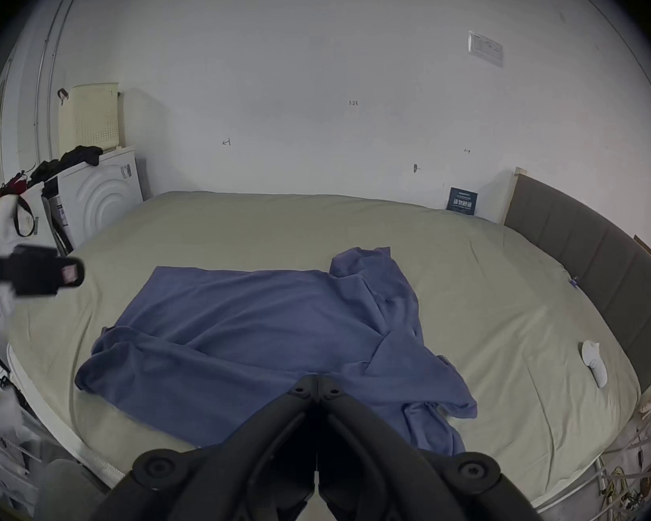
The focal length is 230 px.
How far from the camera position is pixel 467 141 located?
92.1cm

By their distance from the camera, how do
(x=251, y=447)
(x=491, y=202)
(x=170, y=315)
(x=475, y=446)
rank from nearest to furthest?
(x=251, y=447)
(x=475, y=446)
(x=170, y=315)
(x=491, y=202)

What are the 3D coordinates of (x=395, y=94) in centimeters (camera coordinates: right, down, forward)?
(33.0, -78.8, 86.0)

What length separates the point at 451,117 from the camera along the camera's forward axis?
0.873 metres

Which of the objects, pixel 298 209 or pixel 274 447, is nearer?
pixel 274 447

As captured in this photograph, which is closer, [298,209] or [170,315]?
[170,315]

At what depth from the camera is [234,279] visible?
16.86 inches

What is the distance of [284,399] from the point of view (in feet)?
0.256

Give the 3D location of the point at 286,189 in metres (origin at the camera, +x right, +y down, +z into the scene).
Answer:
(-0.200, -0.375, 1.140)

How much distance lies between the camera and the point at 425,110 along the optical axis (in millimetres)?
879

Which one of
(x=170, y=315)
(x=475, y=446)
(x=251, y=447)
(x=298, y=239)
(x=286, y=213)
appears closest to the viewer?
(x=251, y=447)

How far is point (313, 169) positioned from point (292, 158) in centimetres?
11.6

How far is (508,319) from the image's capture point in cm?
38.4

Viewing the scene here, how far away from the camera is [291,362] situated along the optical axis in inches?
11.65

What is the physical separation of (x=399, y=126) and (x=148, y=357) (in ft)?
4.005

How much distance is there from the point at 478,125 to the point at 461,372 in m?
1.199

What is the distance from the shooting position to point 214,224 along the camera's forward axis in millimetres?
701

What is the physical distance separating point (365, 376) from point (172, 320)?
341mm

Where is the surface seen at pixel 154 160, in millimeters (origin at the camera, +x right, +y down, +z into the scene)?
(-1055, -653, 1066)

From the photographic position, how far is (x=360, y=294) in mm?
395

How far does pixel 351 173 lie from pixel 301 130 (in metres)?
0.321

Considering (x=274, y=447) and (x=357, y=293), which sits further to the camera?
(x=357, y=293)

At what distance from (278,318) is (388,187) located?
958 mm
